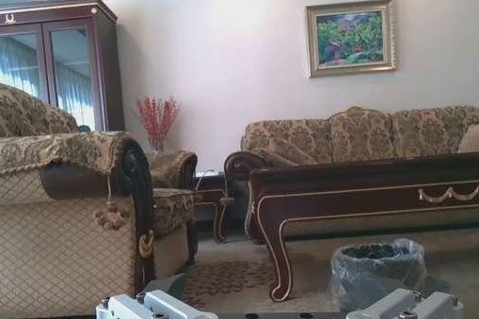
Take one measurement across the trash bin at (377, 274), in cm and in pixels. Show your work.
Physical size ≈ 22.8 cm
Endpoints: (330, 280), (425, 268)
Apparent size = √((425 - 330)² + (280 - 268)²) = 96 px
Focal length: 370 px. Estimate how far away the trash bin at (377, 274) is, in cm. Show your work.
Depth = focal length · physical size / apparent size = 370 · 22.8 / 96 = 87.9 cm
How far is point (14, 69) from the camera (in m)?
3.096
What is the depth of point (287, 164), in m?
2.527
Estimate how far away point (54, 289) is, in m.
1.227
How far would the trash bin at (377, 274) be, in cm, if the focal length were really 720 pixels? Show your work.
Depth = focal length · physical size / apparent size = 720 · 22.8 / 96 = 171.0 cm
